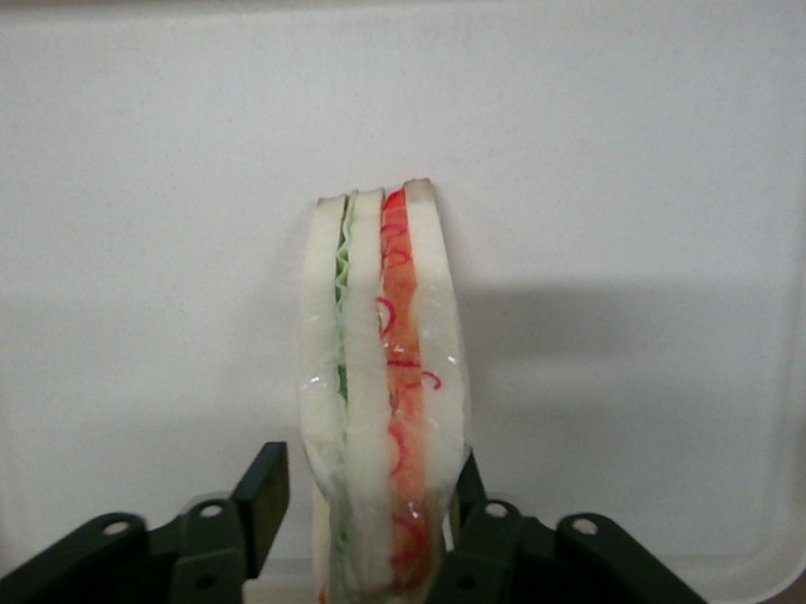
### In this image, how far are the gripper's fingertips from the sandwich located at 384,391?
0.043 metres.

